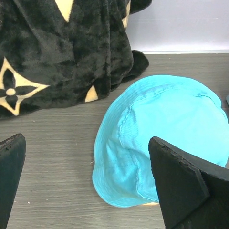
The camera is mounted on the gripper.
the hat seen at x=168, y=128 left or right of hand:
right
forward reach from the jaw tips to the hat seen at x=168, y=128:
6 centimeters
